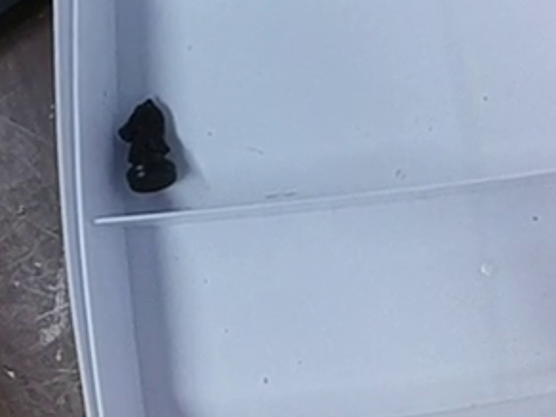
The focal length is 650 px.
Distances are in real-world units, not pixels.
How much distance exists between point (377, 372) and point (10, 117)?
6.73 inches

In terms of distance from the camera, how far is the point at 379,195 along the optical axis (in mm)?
221

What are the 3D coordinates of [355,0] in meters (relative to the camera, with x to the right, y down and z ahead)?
(0.028, -0.076, 0.229)

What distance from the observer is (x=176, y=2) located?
0.235 meters

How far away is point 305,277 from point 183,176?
0.185 ft

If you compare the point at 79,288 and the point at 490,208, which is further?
the point at 490,208

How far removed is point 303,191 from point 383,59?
0.056 m

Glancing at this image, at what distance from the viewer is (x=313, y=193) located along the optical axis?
0.745ft

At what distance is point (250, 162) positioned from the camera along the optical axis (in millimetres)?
230

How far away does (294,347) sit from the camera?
225 mm

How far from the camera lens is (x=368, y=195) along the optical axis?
0.221 meters

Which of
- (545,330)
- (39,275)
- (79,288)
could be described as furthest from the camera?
(39,275)

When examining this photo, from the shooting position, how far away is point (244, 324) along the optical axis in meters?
0.227

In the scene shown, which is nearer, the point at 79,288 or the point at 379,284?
the point at 79,288

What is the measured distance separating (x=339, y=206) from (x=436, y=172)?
0.036 metres

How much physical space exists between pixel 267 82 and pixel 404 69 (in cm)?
5.0

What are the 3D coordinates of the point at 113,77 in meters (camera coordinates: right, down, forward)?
(-0.062, -0.048, 0.231)

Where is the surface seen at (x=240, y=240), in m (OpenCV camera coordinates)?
(-0.013, 0.011, 0.229)

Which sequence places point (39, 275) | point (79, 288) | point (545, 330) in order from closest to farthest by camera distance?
point (79, 288) < point (545, 330) < point (39, 275)

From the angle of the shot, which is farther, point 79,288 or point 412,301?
point 412,301

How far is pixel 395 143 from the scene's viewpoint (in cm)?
22.5

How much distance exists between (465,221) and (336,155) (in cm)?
5.2

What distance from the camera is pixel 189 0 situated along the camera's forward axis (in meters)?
0.235
